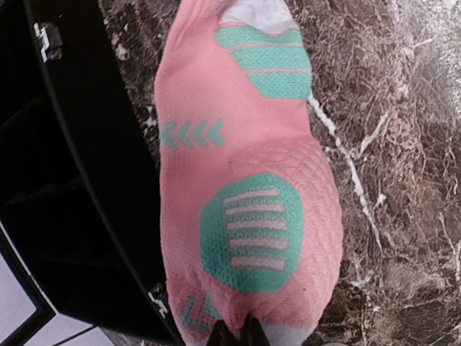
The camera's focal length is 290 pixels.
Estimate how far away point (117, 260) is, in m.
0.250
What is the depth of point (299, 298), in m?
0.098
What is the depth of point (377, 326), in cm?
24.6
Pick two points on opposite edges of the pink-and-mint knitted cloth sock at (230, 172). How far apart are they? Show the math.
True size ≈ 7.6 cm
Edge pixels: (161, 175), (329, 168)
Apparent size = √((329 - 161)² + (175 - 168)²) = 168 px
